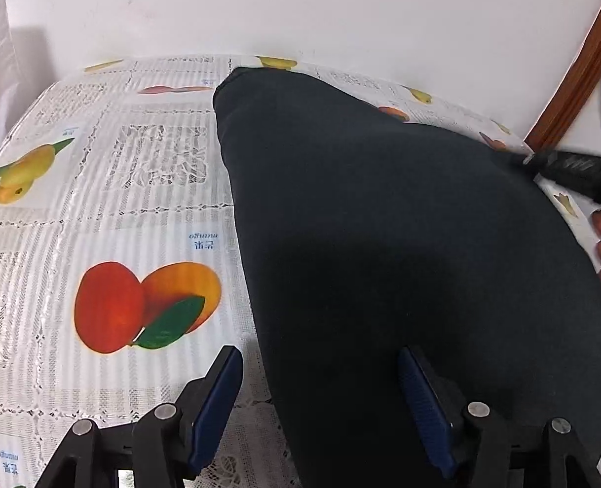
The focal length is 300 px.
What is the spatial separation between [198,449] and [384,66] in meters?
0.531

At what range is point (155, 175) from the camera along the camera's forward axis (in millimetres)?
197

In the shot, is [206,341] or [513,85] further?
[513,85]

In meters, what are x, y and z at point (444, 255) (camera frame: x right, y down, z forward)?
(0.069, 0.004, 0.135)

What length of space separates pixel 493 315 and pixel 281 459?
0.398 ft

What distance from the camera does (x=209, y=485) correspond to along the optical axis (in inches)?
3.72

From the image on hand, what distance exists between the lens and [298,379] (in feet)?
0.339

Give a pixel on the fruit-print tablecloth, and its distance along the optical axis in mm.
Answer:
(127, 188), 186 mm

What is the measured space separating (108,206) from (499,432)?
0.228m

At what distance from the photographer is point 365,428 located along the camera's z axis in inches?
3.57

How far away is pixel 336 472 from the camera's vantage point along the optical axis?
0.083 m

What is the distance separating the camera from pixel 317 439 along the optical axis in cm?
9.1

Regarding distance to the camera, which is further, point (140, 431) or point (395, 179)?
point (395, 179)

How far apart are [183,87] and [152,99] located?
0.043 metres

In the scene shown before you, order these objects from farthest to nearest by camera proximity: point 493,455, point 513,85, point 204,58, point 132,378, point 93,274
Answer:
point 513,85 > point 204,58 > point 93,274 > point 132,378 > point 493,455

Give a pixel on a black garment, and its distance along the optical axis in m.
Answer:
(398, 227), 0.140 m

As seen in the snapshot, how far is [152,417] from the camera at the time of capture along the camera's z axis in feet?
0.218

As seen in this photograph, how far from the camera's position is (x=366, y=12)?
344mm

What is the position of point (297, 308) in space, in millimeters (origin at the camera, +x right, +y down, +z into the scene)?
(-1, 26, 119)
